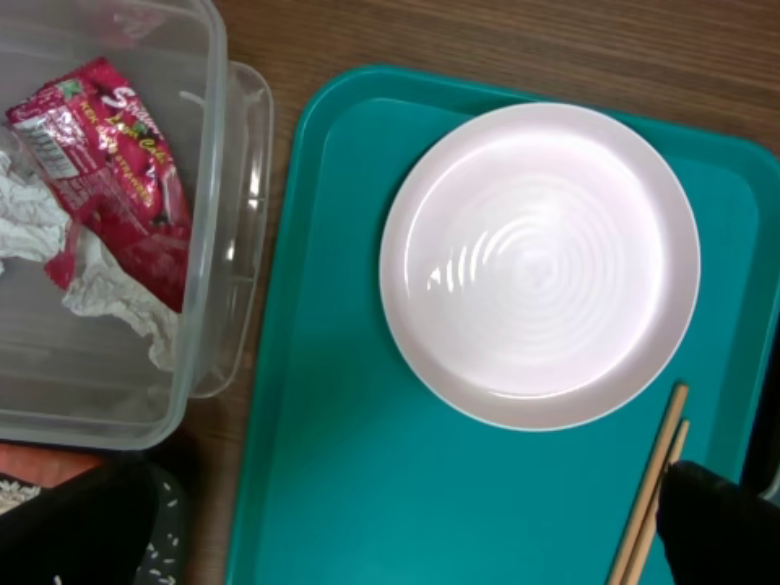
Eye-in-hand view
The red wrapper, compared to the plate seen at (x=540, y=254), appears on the left side in the image.
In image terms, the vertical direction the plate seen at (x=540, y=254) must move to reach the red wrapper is up.
